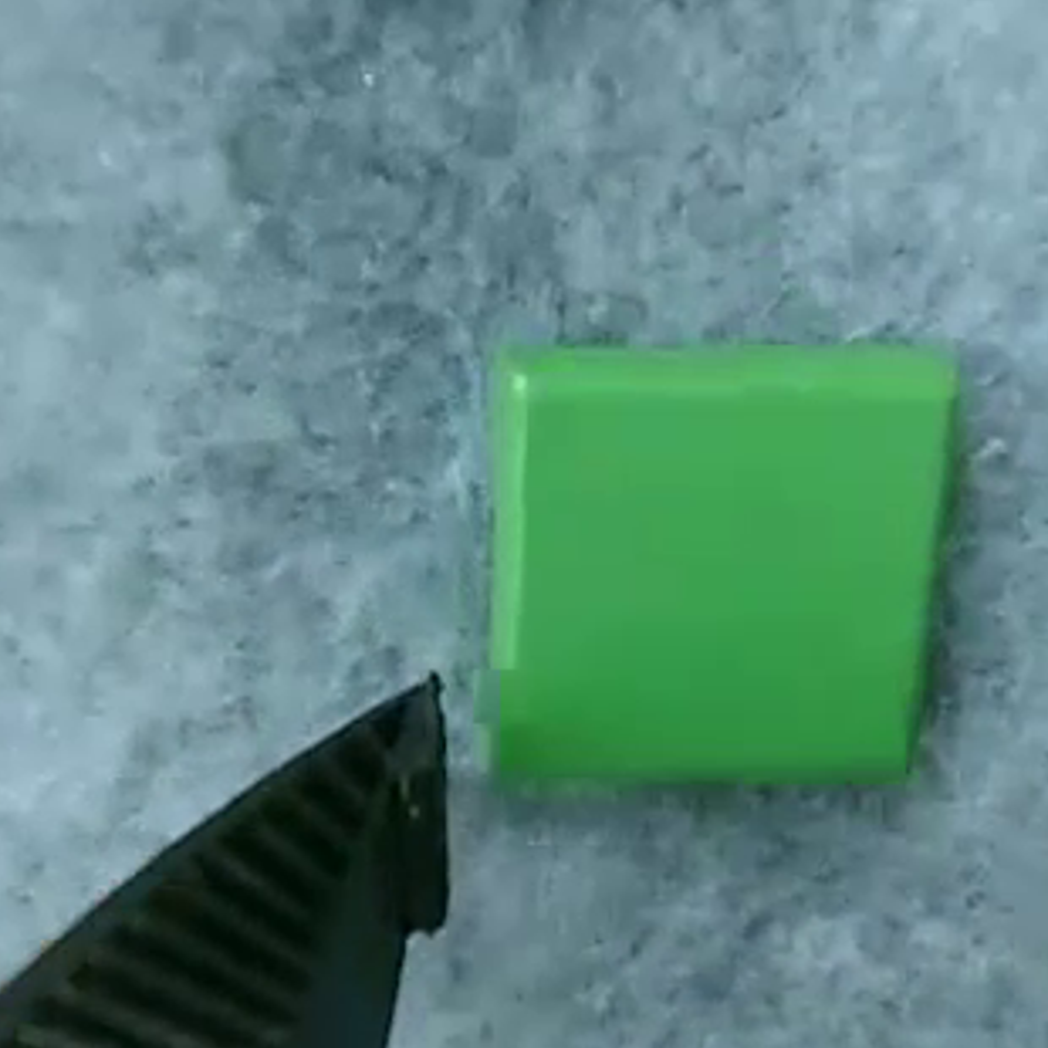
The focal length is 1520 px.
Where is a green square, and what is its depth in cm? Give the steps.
Position in the image: (718, 515)
Opposite edges: (498, 566), (934, 566)
Apparent span = 934 - 498 = 436 px
Actual span ≈ 3.4 cm
Depth = focal length × actual span / apparent span = 1520 × 3.4 / 436 = 11.9 cm
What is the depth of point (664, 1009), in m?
0.143
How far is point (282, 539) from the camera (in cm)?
12.8
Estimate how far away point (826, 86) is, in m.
0.117
